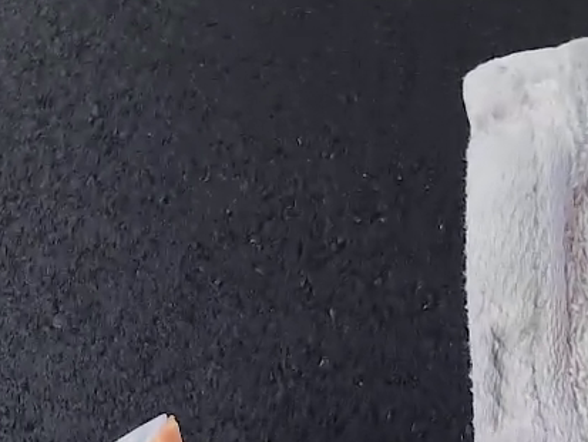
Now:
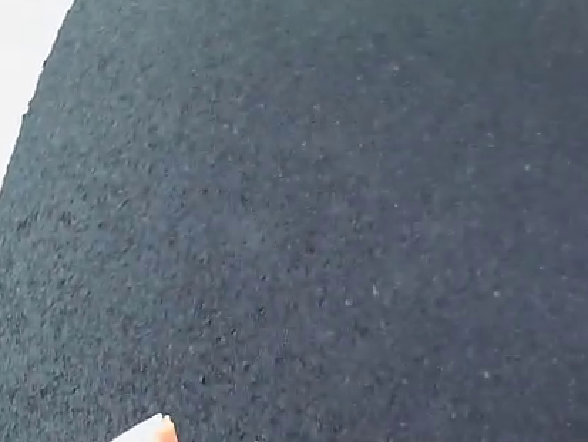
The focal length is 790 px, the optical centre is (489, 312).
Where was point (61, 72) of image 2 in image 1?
out of view
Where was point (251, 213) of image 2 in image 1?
out of view
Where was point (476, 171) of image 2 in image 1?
[231, 343]
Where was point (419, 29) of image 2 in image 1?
[143, 4]
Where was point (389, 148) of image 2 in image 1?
[80, 311]
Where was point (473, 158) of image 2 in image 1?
[224, 309]
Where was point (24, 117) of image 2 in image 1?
out of view
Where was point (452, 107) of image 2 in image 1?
[185, 180]
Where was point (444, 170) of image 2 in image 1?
[173, 349]
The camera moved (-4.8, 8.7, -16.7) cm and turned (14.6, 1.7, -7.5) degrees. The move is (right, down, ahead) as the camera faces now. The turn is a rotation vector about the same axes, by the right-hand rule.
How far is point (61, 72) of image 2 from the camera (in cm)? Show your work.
In image 1: out of view, so can't triangulate
Estimated depth: about 31.1 cm
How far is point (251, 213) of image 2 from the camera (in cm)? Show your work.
In image 1: out of view, so can't triangulate
Estimated depth: about 27.8 cm
